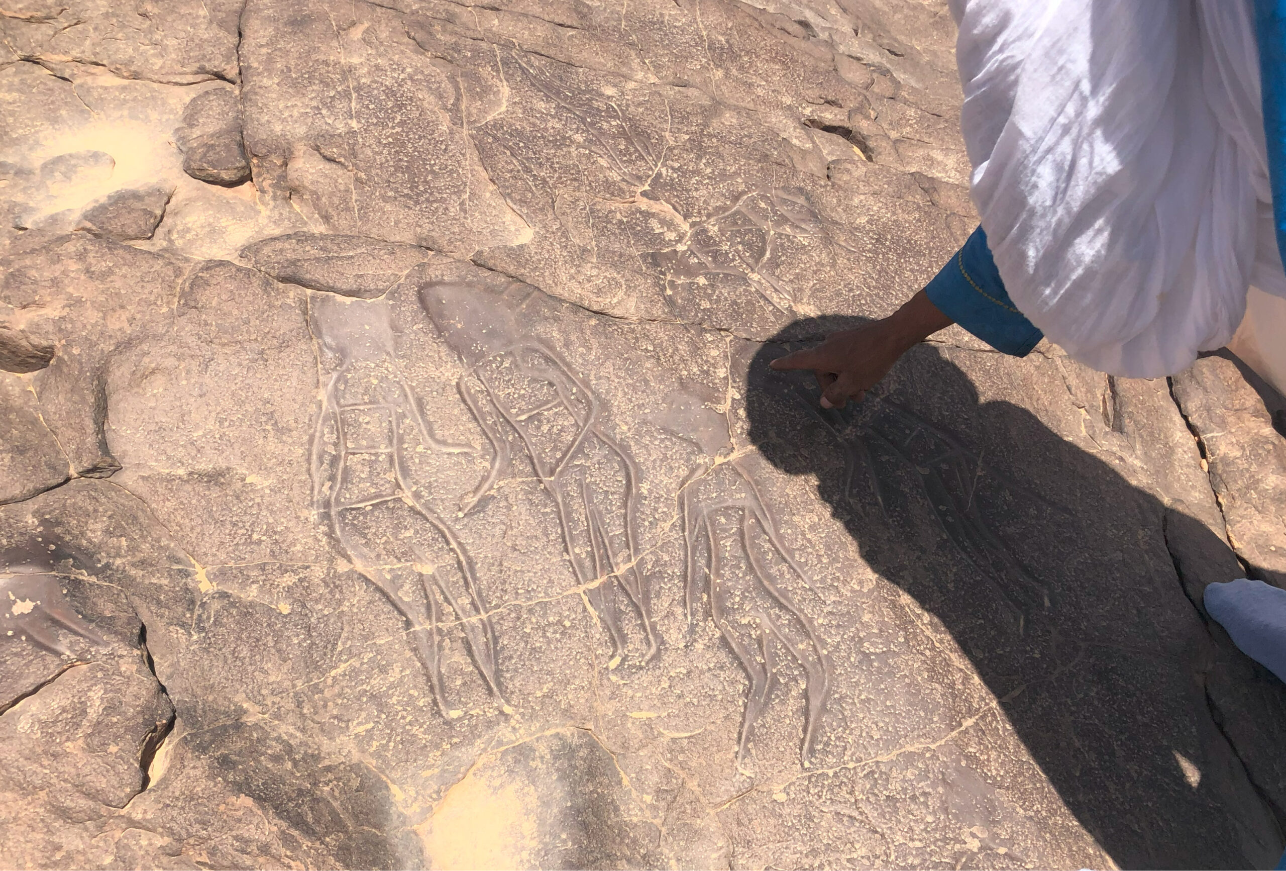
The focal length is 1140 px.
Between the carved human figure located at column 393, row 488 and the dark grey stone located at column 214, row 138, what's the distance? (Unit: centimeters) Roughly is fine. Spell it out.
seventy-one centimetres
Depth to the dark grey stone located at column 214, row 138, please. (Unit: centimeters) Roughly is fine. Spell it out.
one hundred eighty-two centimetres
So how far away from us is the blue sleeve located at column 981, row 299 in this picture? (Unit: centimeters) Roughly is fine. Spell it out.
one hundred forty-three centimetres
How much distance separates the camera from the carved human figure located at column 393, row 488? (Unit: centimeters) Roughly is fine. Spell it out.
one hundred fifty-three centimetres
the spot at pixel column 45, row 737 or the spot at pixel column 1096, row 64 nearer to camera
the spot at pixel column 1096, row 64
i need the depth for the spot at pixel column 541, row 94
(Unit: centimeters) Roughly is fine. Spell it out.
two hundred centimetres
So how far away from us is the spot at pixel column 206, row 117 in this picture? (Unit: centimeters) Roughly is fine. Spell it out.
one hundred eighty-five centimetres
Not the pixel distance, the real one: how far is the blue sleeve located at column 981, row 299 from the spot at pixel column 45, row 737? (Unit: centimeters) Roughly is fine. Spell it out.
one hundred twenty-one centimetres
